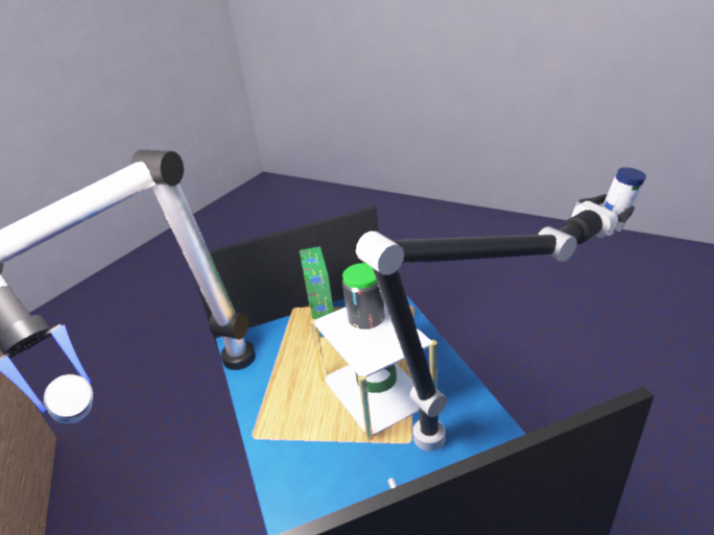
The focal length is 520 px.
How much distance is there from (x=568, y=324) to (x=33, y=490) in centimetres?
253.1

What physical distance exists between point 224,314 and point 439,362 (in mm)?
561

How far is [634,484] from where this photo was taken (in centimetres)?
194.1

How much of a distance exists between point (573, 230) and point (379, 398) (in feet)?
1.88

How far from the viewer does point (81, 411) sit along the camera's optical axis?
865mm

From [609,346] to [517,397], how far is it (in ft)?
1.92

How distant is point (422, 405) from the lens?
105.5 centimetres

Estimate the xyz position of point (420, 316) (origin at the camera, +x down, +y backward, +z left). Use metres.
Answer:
(0.143, -1.510, -0.181)

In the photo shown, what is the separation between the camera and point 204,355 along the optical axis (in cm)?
277.6

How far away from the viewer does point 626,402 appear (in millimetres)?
762

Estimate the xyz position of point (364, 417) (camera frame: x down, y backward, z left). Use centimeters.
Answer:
(32.4, -111.5, -1.6)

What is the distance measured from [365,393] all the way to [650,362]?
1.92m

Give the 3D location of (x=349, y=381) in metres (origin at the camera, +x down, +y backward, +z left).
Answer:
(0.288, -1.308, 0.020)

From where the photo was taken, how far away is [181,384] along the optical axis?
2602 mm

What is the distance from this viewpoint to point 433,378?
117.3cm

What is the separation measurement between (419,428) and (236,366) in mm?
525

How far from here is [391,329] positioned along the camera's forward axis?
3.865 ft

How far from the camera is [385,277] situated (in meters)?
0.83
